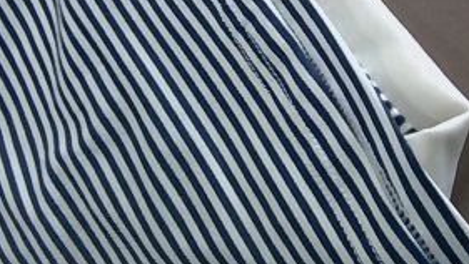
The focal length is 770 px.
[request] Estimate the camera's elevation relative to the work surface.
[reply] It's 265 mm up.
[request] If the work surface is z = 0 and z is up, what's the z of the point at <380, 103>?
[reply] It's 17 mm up.
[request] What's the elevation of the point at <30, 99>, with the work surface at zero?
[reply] Its height is 0 mm.
